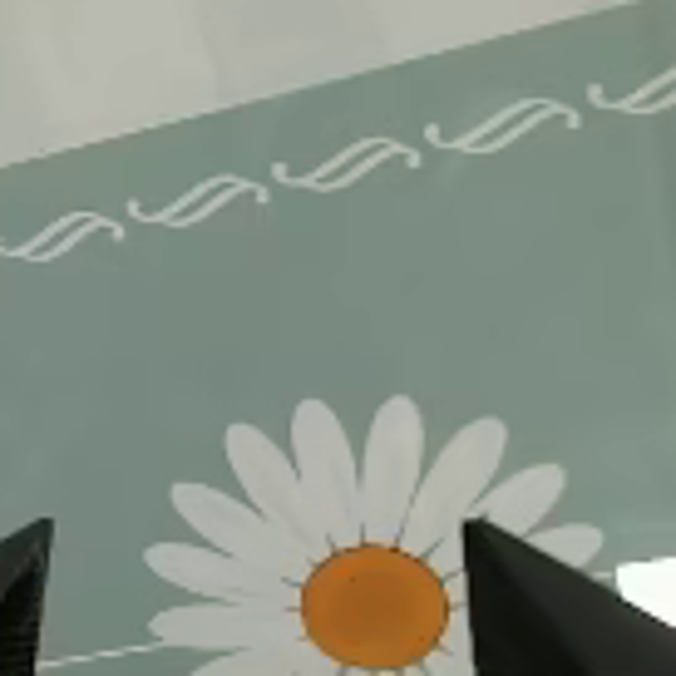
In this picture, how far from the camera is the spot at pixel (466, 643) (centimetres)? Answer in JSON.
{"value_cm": 30.4}
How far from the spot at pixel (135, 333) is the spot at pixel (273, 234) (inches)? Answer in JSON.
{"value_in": 1.7}
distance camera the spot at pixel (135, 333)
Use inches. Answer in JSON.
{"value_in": 11.0}
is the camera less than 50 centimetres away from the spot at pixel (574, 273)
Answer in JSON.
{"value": true}
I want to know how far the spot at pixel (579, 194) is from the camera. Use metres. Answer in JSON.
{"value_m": 0.267}
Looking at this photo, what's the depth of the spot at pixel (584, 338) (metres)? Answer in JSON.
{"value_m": 0.280}
